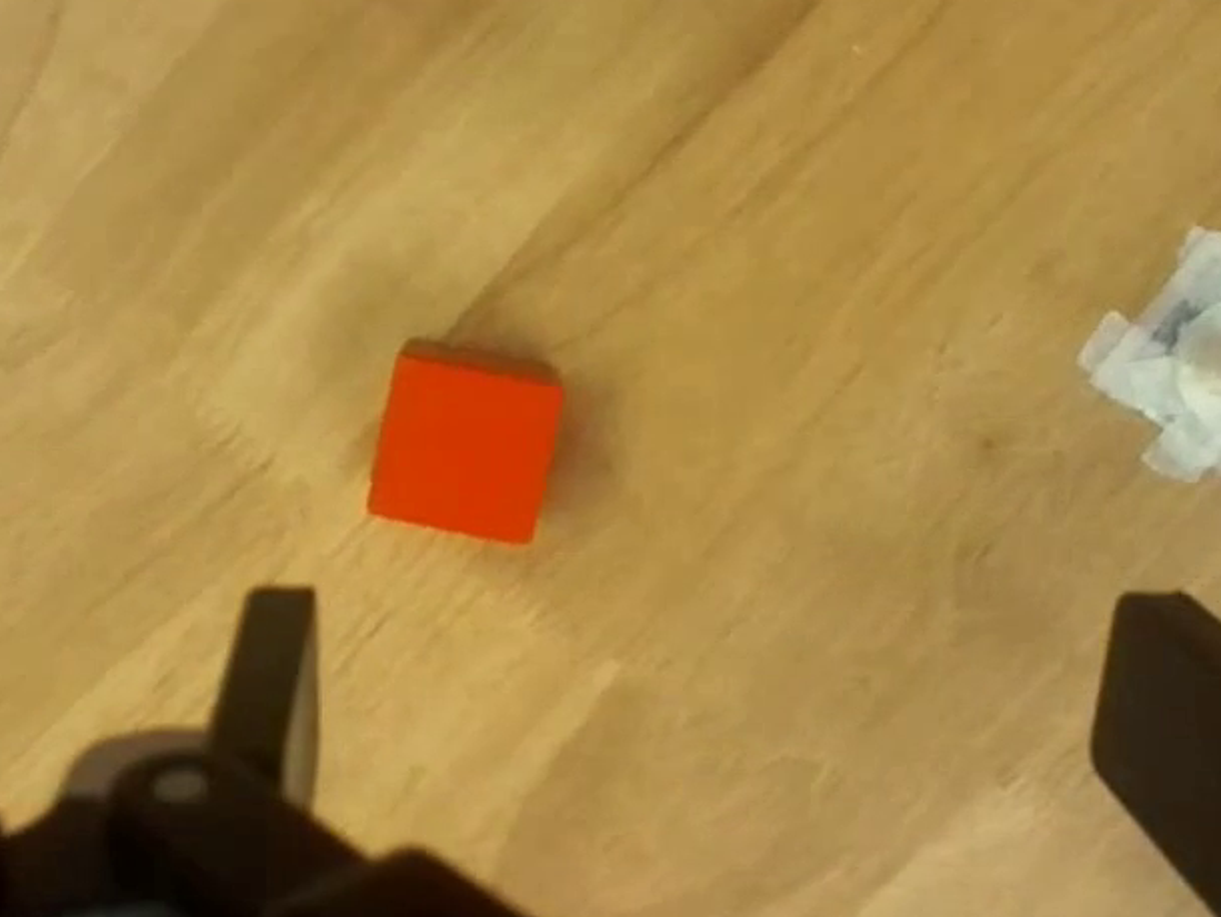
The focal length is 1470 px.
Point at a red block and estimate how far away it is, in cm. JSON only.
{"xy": [465, 445], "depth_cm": 27.9}
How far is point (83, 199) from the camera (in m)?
0.30
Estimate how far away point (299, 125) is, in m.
0.30
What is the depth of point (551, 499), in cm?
31.1
